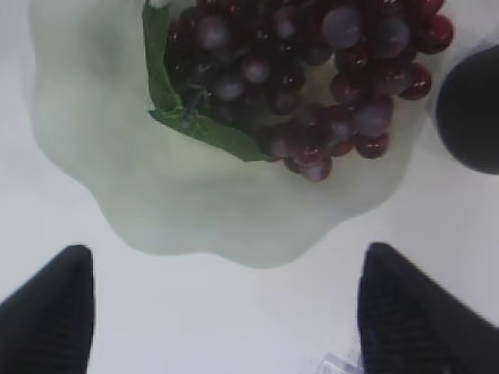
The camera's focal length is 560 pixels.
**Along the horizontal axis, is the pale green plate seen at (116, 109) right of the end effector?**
no

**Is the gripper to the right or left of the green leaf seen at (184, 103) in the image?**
right

